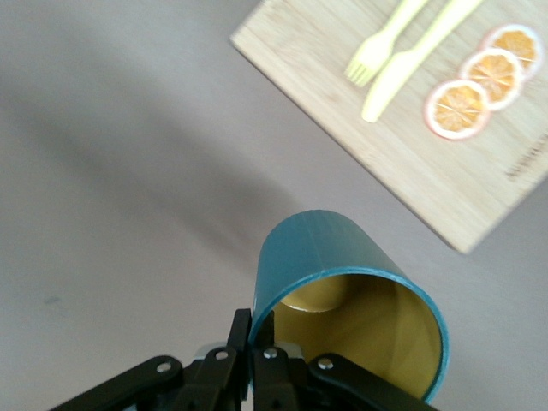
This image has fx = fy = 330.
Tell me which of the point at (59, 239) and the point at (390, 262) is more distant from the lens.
The point at (59, 239)
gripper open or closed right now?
Closed on the cup's rim
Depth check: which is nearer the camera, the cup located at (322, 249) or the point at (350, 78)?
The cup located at (322, 249)
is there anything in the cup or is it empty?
The cup looks empty.
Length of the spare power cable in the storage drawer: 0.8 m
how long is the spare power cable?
The spare power cable is 0.8 m long.
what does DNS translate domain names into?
IP addresses
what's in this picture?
A black gripper is at the rim of a blue cup with a yellowish inside, on a grey surface near a placemat or board showing a fork, a knife and citrus slices.
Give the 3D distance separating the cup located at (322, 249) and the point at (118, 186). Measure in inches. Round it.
Approximately 12 inches
